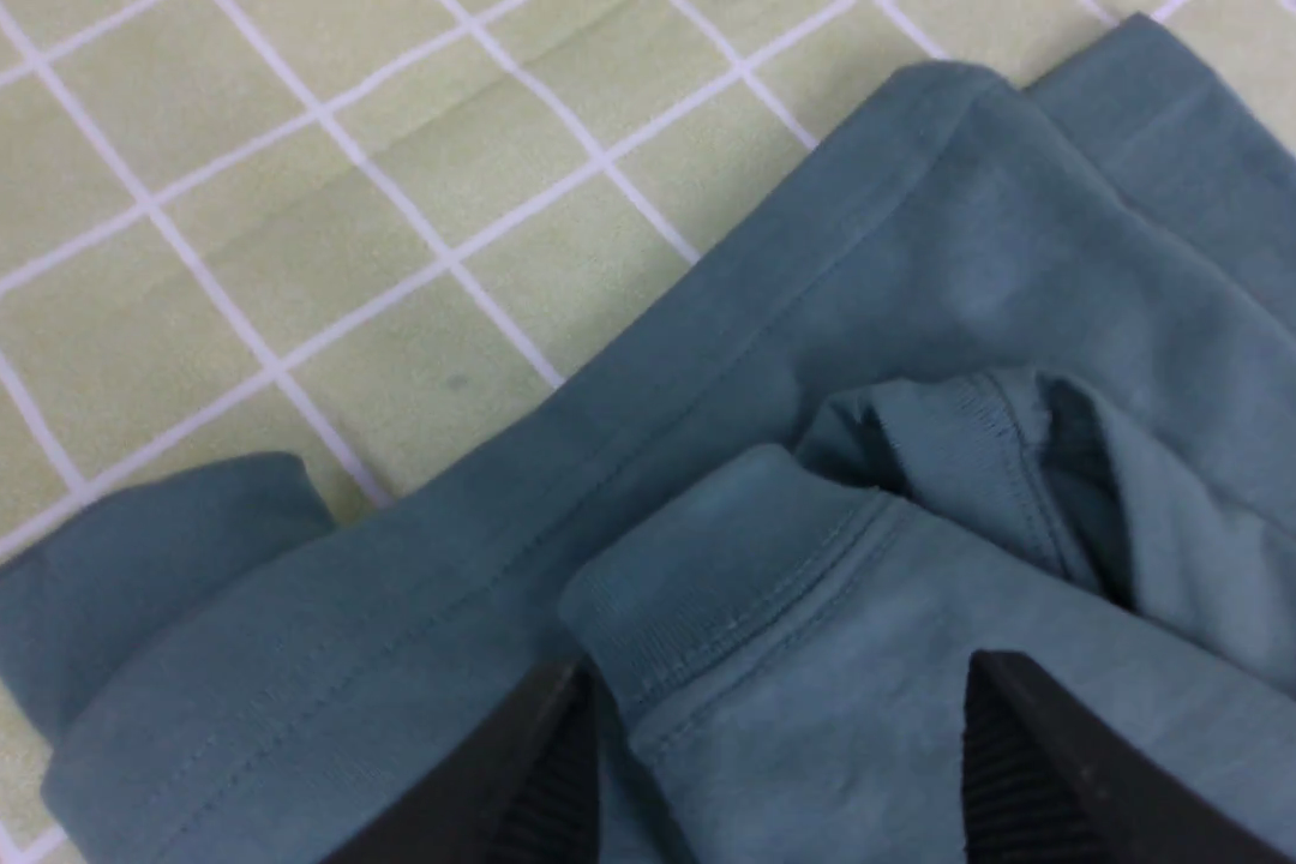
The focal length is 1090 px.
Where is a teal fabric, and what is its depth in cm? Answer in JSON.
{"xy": [1176, 448], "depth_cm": 21.2}
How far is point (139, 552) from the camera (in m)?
0.174
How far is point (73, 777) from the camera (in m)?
0.160
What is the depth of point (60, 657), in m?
0.172
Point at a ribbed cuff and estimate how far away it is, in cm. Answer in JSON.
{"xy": [685, 589], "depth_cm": 17.9}
